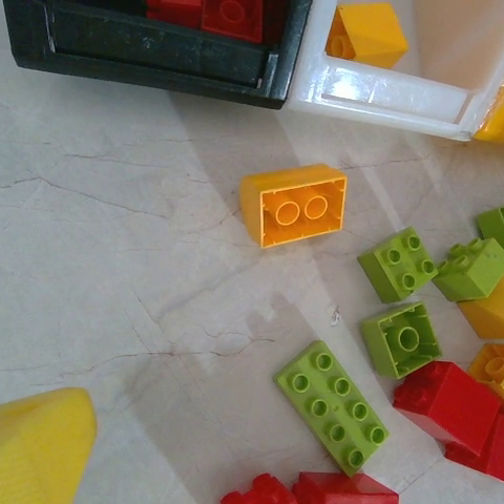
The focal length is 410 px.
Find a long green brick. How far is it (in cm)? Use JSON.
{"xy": [315, 382], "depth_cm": 20.8}
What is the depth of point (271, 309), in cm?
21.7
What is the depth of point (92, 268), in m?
0.191
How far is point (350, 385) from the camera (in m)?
0.209
